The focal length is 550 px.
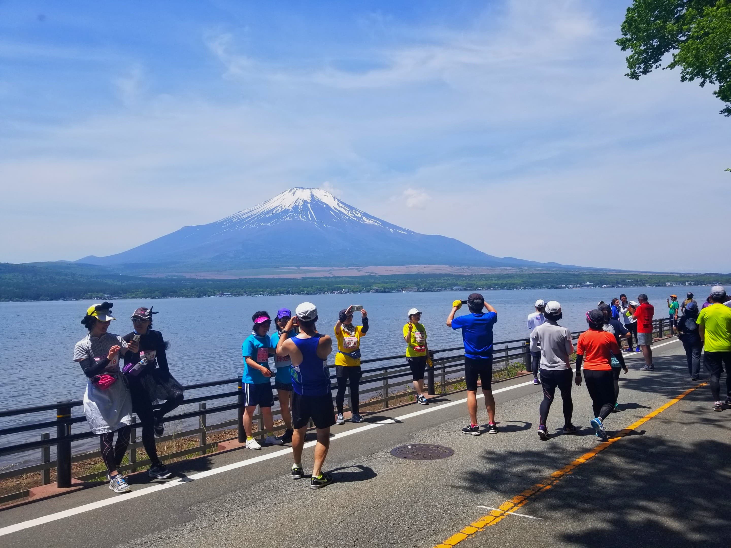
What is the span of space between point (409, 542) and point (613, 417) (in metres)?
6.09

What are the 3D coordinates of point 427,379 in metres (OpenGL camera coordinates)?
(1.47, -2.50, -12.90)

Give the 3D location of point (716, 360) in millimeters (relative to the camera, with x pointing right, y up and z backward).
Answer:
(6049, -1493, -9414)

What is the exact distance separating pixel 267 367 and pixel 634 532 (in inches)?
206

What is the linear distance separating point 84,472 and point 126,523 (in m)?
5.78

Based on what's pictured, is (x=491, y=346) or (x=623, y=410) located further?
(x=623, y=410)

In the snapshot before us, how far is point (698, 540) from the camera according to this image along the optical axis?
4633 millimetres

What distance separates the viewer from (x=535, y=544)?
15.1 feet

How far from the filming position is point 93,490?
634 cm

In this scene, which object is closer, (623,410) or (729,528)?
(729,528)

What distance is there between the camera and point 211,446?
27.0 feet

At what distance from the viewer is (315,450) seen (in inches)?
272

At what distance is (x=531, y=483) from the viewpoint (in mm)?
6156

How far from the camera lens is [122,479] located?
621 centimetres

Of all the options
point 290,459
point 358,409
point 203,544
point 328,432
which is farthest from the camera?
point 358,409

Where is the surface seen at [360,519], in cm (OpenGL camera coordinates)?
(-5, -235, -522)

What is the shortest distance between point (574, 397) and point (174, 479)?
8.01m

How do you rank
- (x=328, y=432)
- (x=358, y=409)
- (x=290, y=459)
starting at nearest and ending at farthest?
(x=328, y=432)
(x=290, y=459)
(x=358, y=409)

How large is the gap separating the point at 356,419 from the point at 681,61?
38.9 ft

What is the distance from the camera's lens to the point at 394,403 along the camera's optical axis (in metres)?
14.0

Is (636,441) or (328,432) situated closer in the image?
(328,432)

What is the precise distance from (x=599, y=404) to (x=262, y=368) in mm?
5005

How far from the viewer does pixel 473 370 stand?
830cm
